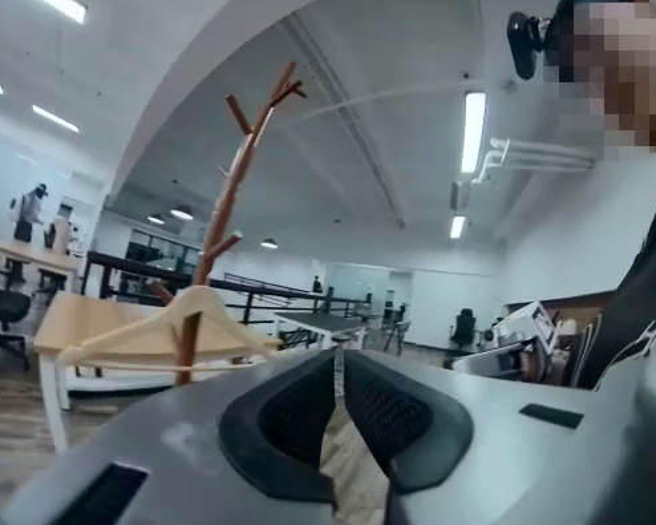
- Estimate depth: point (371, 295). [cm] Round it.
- ~560 cm
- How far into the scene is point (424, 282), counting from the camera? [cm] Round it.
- ~521 cm
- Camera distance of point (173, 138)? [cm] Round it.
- ~278 cm
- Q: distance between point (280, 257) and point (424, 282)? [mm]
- ~4278 mm
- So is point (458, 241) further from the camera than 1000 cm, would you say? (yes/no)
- no
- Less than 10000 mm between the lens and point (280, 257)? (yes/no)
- yes
